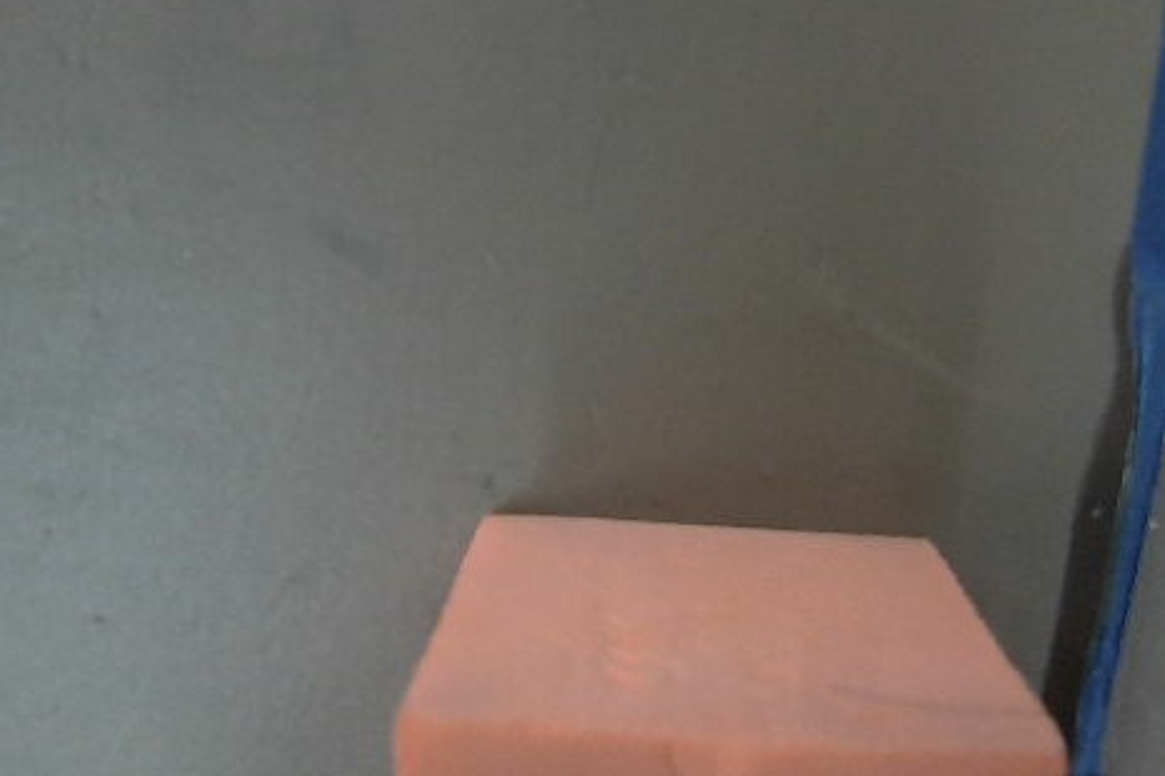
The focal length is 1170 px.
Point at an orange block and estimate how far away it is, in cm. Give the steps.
Pixel: (711, 759)
Edges: (397, 754), (1063, 754)
Size in pixels = 1063 − 397 = 666 px
Real size ≈ 5.9 cm
Distance = focal length × real size ÷ size in pixels = 1170 × 5.9 ÷ 666 = 10.4 cm
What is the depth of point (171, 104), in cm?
15.4
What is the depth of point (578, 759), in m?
0.105
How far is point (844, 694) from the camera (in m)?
0.112
